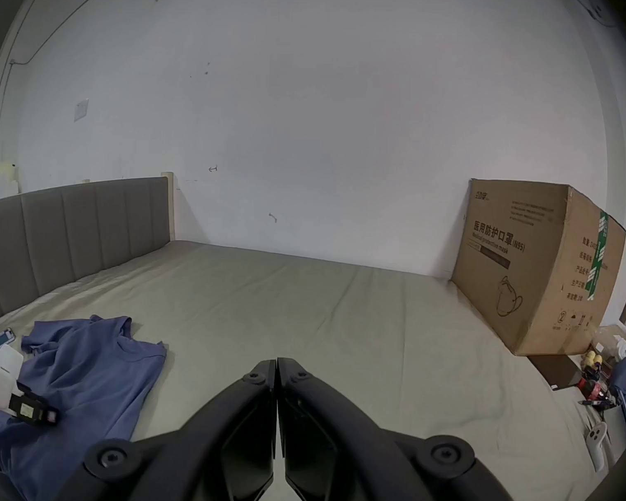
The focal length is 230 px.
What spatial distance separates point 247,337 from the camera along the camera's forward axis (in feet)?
1.618

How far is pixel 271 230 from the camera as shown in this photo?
3.686 feet

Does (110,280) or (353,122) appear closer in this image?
(110,280)

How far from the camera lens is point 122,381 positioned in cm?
28.0

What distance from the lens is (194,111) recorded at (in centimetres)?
98.9

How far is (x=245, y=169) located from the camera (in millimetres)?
1057

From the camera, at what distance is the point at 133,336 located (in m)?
0.403

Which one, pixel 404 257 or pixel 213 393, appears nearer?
pixel 213 393

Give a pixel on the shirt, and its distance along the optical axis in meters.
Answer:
[90,370], 0.267 meters

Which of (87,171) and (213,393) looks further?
(87,171)

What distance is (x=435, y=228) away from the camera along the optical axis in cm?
102.8

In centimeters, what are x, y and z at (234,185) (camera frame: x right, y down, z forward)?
(-38.2, -32.7, 108.3)

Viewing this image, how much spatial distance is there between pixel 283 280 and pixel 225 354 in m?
0.416

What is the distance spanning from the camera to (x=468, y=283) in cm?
89.7

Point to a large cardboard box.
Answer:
(534,268)

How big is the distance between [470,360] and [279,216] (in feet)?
3.136

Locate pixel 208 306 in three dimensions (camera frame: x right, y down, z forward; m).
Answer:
(-0.285, 0.155, 0.585)

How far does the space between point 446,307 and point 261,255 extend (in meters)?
0.808

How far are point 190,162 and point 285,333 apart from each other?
1.039 metres
